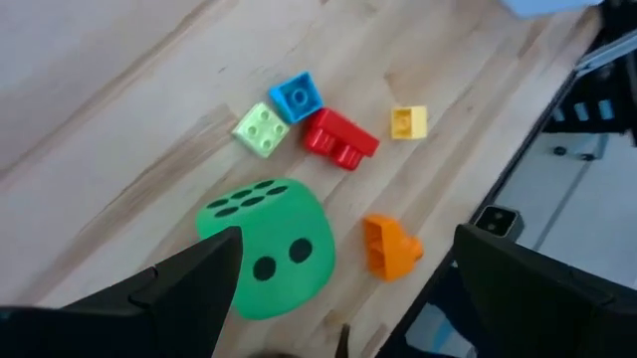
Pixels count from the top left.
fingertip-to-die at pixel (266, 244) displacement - left by 45 mm, then down by 53 mm, then forward by 84 mm
